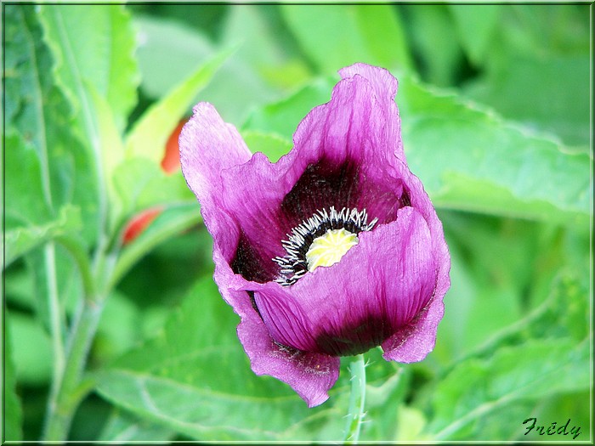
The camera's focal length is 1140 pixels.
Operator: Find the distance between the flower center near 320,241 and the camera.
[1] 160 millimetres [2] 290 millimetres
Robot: 2
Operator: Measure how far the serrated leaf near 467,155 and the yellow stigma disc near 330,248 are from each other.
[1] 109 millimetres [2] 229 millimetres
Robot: 1
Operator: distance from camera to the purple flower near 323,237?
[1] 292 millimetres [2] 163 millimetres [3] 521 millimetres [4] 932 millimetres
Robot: 1
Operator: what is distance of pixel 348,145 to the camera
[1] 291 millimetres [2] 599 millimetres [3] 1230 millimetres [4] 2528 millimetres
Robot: 1
